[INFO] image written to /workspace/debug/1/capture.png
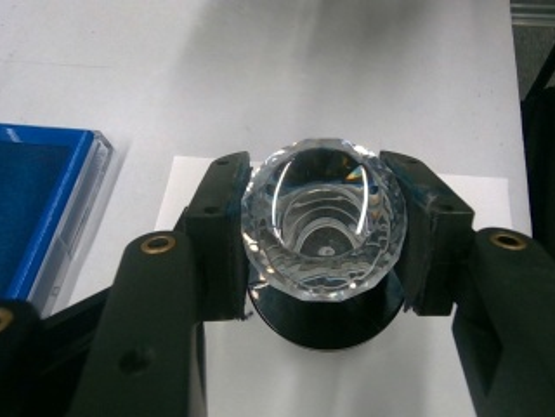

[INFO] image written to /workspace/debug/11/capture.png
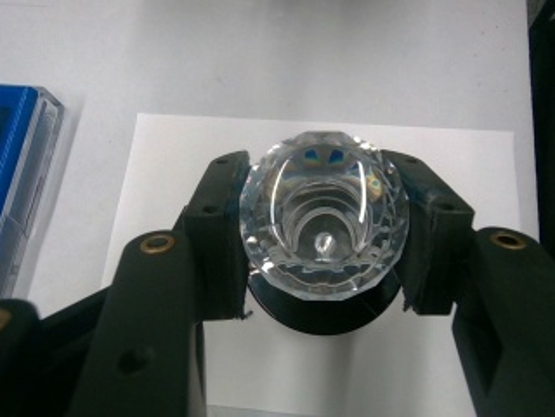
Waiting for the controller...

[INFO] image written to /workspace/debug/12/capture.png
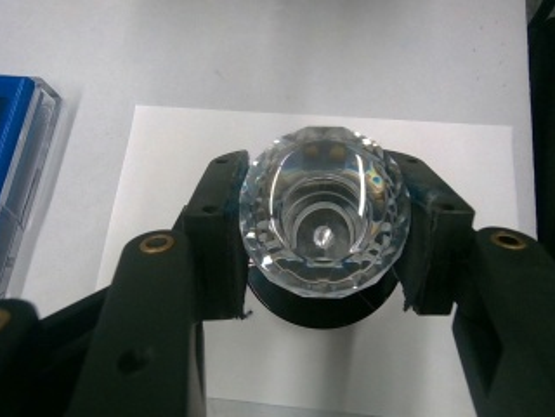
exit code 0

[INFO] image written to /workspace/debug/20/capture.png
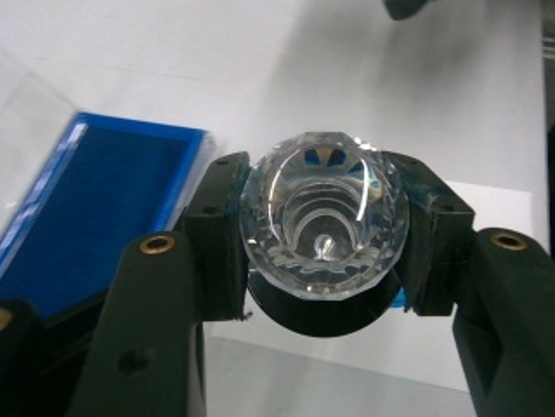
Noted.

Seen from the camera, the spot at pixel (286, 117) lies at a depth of 9 inches.
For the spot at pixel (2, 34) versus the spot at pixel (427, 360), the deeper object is the spot at pixel (2, 34).
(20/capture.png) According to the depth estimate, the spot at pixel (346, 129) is 9 inches from the camera.
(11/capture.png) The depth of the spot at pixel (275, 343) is 5 inches.
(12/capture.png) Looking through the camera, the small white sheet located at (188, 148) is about 6 inches away.
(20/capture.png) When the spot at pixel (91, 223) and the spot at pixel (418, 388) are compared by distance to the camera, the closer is the spot at pixel (418, 388).
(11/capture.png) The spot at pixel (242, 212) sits 3 inches from the camera.
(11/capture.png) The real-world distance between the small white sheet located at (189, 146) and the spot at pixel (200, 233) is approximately 3 inches.
